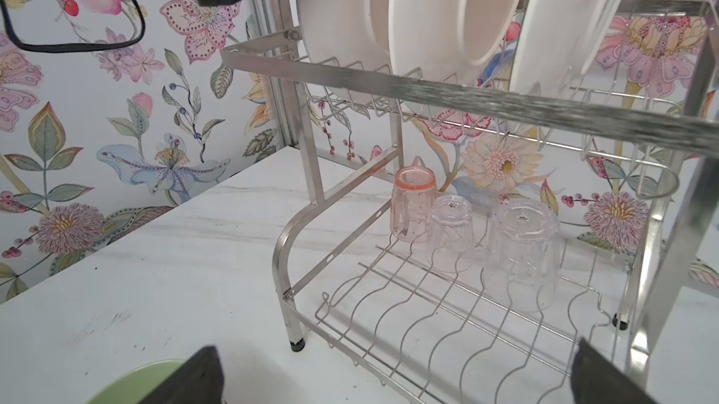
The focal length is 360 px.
The dish rack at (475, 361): still ahead of the fingertips after they advance 9 centimeters in the direction they face?
a. No b. Yes
=> b. Yes
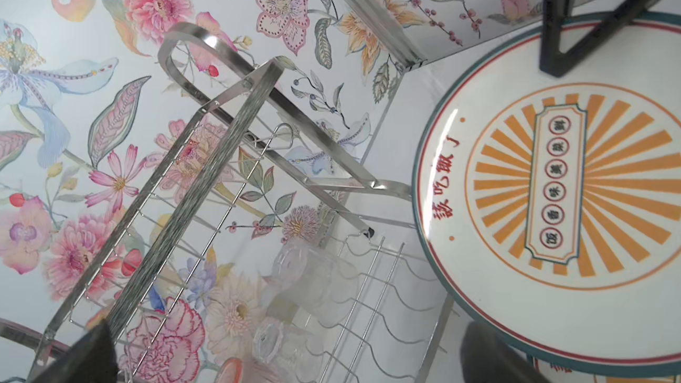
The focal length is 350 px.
The white sunburst plate at (607, 190): still ahead of the fingertips after they advance 24 centimeters in the direction they face?
a. No b. Yes
=> a. No
